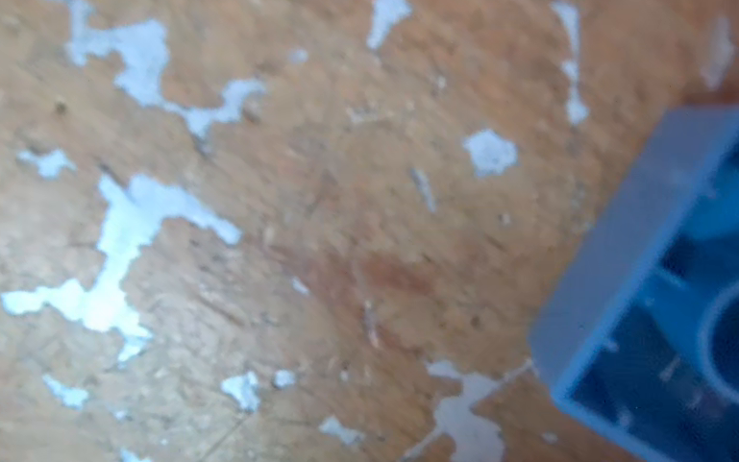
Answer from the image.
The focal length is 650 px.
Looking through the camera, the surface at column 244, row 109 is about 8.8 cm away.
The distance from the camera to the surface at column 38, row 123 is 9.1 cm.
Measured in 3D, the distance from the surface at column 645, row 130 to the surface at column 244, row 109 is 5.2 cm.
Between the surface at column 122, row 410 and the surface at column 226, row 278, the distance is 2.5 cm.
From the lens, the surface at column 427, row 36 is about 8.4 cm away.
